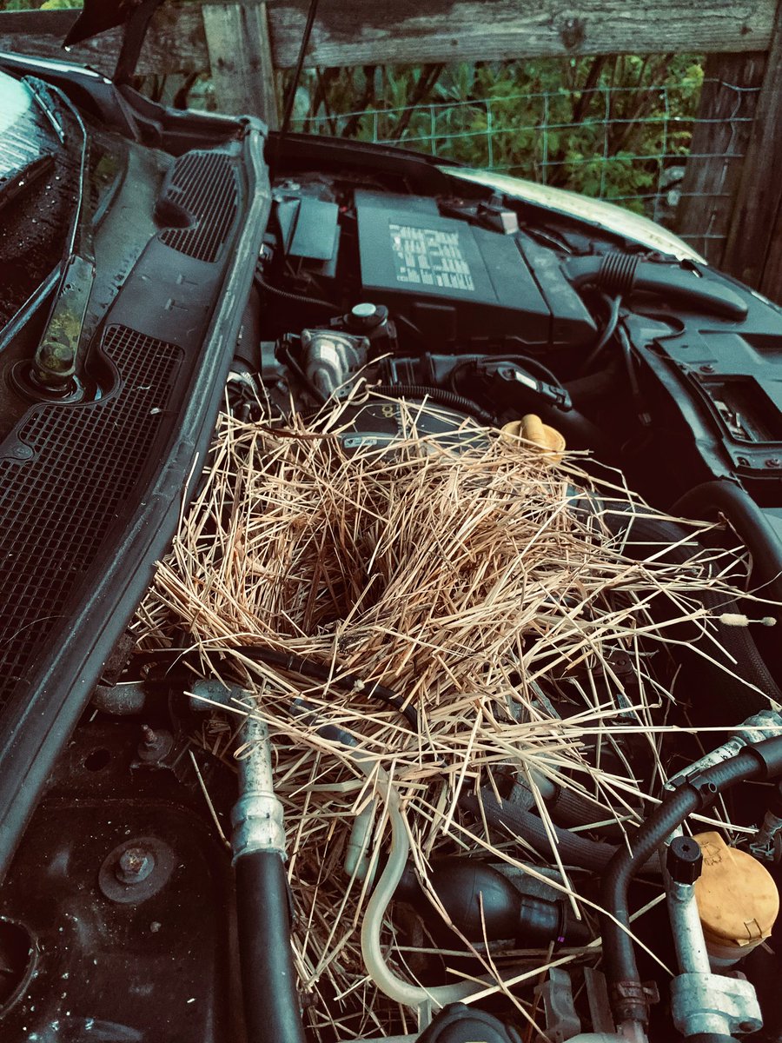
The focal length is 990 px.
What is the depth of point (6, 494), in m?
0.582
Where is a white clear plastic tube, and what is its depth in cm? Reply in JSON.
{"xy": [382, 903], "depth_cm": 54.2}
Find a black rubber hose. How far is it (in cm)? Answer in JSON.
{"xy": [539, 834], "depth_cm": 59.4}
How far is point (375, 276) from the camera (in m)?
0.918
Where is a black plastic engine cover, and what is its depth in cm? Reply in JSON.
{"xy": [462, 276], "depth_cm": 94.3}
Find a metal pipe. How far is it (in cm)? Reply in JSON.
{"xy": [686, 928], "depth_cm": 54.3}
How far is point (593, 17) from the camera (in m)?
1.386
